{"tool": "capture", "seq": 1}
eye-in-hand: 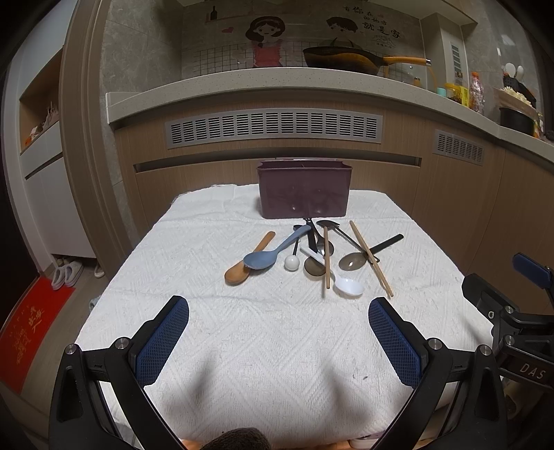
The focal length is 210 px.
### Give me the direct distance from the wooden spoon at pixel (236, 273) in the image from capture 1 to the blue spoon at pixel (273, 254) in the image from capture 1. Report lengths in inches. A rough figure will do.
around 3 in

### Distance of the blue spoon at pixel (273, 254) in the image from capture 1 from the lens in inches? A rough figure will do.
around 13 in

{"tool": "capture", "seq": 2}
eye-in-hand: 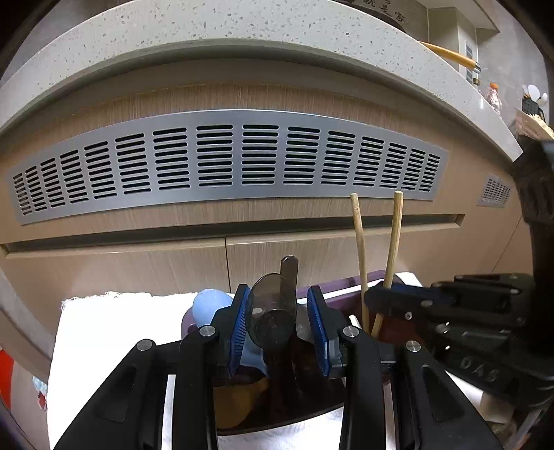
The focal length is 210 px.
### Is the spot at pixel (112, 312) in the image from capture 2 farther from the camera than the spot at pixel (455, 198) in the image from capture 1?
nope

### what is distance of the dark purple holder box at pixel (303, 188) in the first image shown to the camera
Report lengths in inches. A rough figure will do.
around 16 in

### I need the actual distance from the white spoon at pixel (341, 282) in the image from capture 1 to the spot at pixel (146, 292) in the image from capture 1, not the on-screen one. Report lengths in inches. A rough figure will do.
around 11 in

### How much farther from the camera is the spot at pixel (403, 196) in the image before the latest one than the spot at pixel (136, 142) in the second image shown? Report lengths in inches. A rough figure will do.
17 in

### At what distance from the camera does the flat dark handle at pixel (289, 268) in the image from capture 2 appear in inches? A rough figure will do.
around 5 in

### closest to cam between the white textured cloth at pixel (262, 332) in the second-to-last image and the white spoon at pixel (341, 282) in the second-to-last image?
the white textured cloth

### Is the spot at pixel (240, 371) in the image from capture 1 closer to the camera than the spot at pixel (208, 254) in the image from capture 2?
yep

